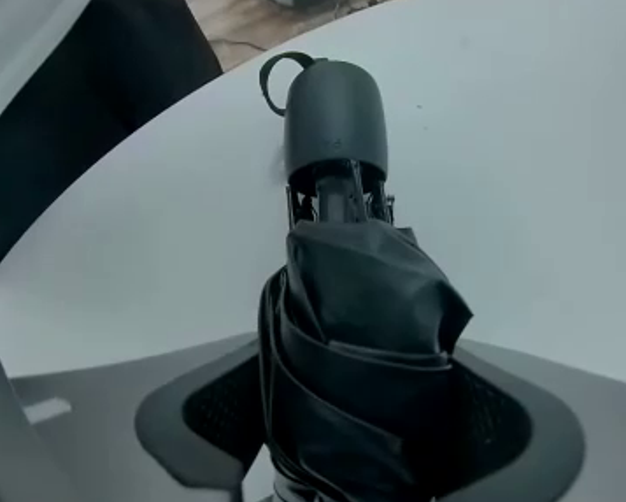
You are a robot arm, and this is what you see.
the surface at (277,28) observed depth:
1.042 meters
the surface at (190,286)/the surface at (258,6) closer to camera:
The surface at (190,286)
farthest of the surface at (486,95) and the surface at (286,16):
The surface at (286,16)
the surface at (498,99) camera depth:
0.109 meters
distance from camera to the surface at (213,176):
0.140 meters
